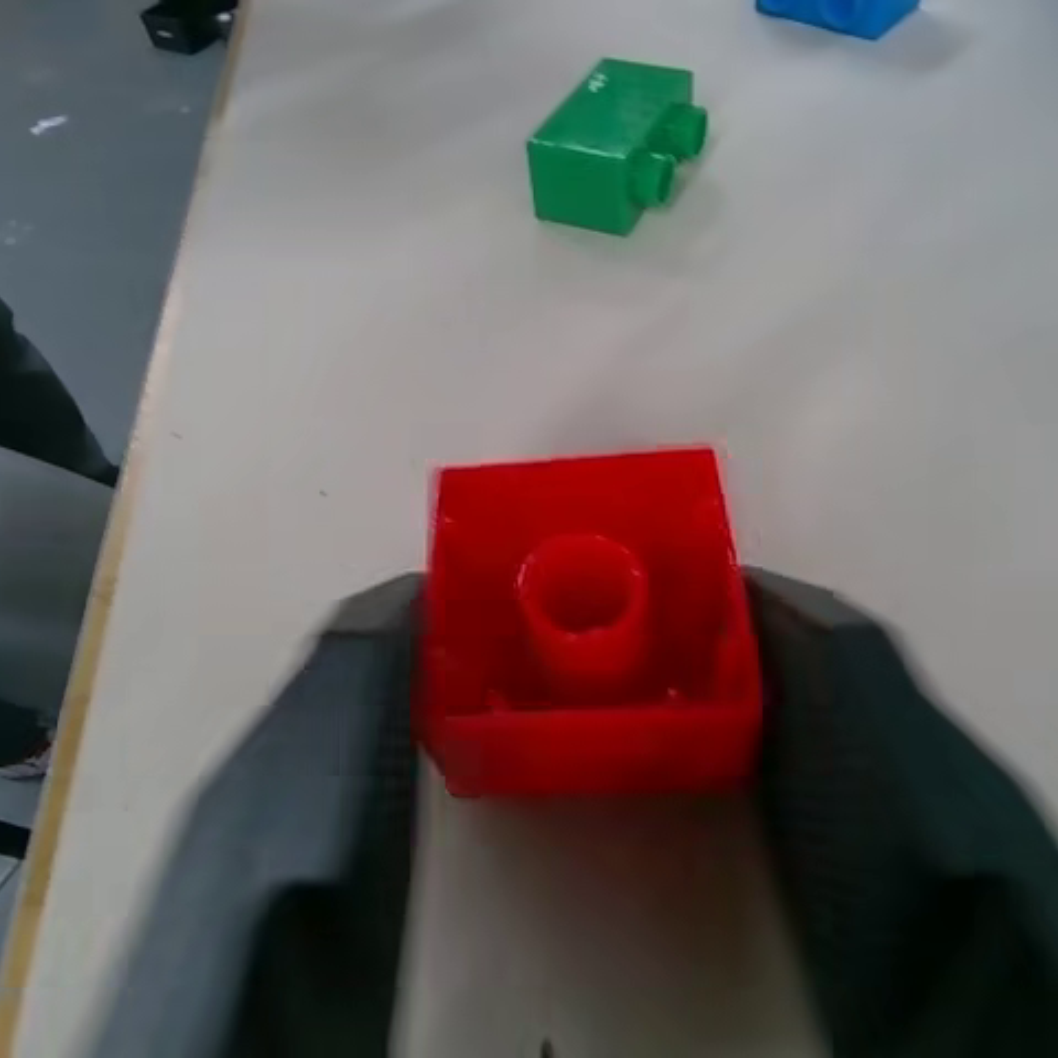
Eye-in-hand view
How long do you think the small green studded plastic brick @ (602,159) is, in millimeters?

37

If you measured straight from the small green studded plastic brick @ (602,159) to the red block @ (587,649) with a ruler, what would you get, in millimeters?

98

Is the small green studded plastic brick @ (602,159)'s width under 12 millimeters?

Nope.

